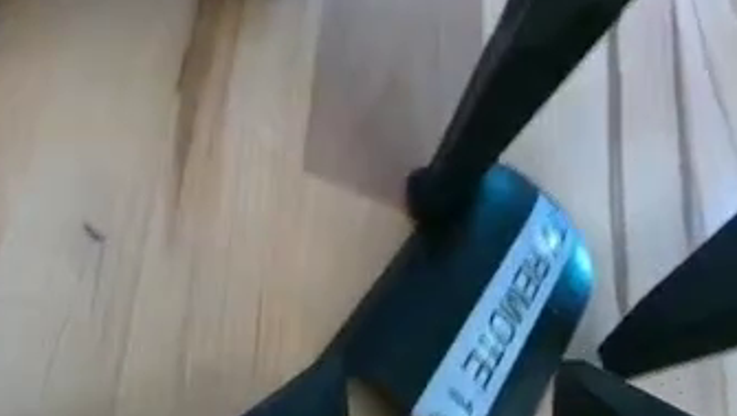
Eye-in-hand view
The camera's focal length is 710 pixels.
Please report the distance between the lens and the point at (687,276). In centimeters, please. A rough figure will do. 14cm
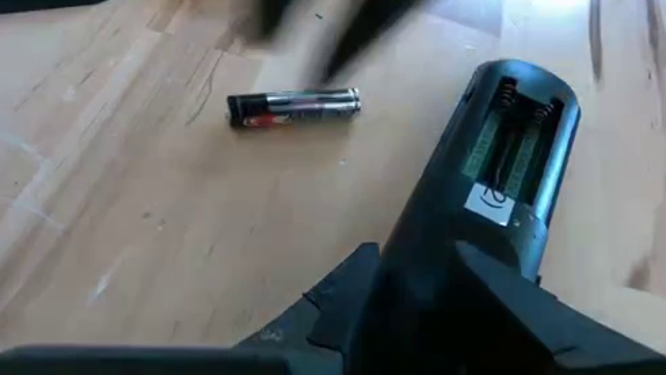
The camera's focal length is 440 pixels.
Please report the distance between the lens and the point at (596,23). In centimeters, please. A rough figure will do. 20cm
